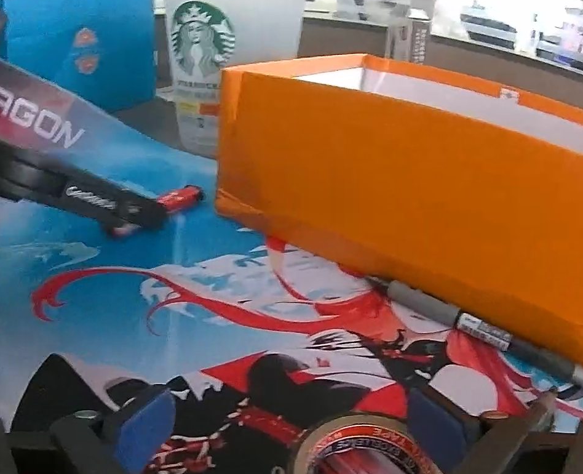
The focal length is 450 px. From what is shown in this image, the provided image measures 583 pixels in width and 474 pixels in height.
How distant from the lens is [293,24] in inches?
15.91

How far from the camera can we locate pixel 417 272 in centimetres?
23.7

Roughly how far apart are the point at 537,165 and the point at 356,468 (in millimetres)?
146

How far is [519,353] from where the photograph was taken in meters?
0.204

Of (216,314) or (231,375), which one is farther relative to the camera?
(216,314)

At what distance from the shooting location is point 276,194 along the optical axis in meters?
0.278

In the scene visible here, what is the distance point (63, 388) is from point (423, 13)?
0.480m

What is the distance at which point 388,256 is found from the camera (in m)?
0.244

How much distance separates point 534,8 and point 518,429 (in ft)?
1.667

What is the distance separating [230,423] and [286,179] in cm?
14.8

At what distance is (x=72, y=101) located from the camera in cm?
45.2

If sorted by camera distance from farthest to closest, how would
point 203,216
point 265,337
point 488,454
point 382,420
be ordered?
point 203,216, point 265,337, point 382,420, point 488,454

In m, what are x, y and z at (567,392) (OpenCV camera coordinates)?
(0.136, 0.072, 0.185)

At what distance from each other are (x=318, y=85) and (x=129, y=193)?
4.45 inches

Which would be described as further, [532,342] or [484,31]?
[484,31]

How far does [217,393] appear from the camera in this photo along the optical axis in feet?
0.594

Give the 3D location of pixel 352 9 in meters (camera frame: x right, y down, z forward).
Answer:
(0.081, -0.306, 0.560)

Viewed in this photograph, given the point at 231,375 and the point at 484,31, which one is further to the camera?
the point at 484,31

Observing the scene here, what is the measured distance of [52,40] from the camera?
1.531ft

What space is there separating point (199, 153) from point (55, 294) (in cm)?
25.1

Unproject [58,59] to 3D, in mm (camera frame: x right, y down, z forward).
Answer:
(-285, -226, 487)

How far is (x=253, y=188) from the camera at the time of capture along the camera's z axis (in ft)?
0.944

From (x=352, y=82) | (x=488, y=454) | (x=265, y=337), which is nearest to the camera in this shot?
(x=488, y=454)
